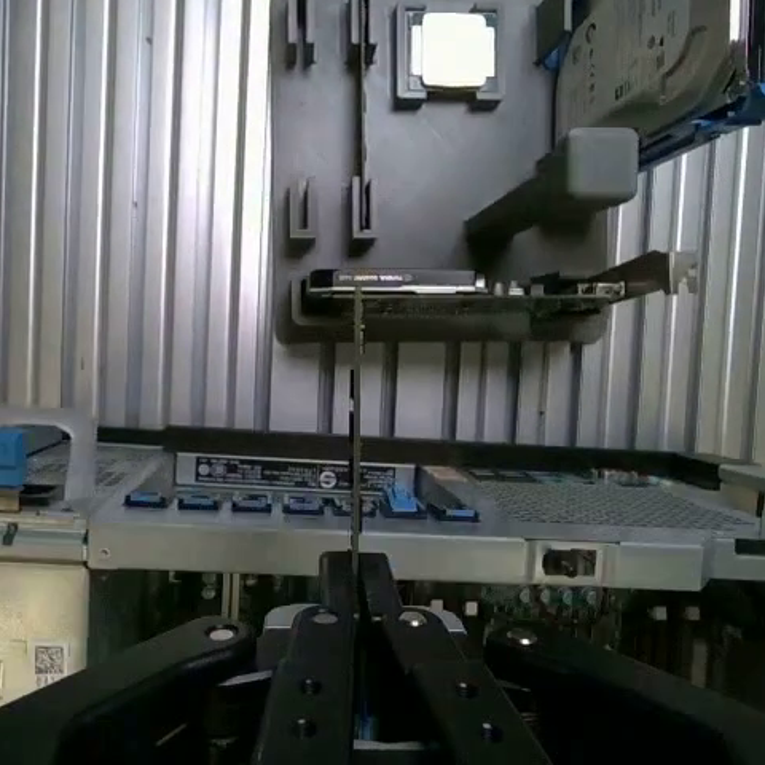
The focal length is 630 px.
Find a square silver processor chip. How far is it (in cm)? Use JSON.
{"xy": [453, 43], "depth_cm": 36.5}
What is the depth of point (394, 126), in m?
0.378
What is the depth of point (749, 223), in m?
0.402
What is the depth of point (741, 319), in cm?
40.4
